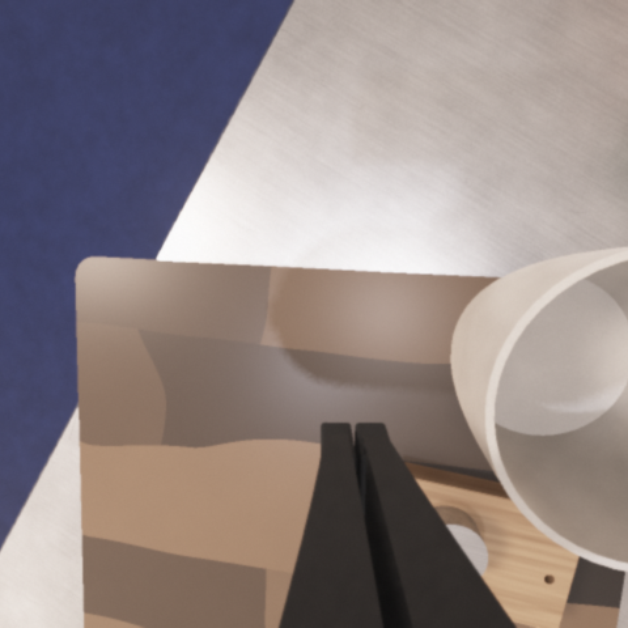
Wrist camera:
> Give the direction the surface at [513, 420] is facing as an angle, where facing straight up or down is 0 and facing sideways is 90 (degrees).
0°
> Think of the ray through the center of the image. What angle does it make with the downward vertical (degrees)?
10°
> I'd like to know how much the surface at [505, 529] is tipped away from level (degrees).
0°
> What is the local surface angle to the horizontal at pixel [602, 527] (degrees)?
89°
